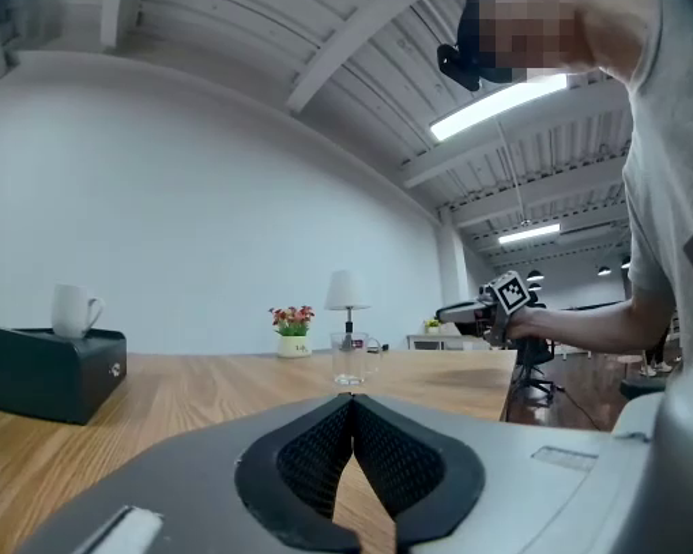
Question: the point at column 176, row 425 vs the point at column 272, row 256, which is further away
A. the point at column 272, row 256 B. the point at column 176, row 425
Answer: A

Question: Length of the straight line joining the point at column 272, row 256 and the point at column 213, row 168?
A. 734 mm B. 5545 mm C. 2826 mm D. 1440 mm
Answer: A

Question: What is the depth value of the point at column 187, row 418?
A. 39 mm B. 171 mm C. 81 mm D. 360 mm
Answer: B

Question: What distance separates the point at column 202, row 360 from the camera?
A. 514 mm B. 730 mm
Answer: A

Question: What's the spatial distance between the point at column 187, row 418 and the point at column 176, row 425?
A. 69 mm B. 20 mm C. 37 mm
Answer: B

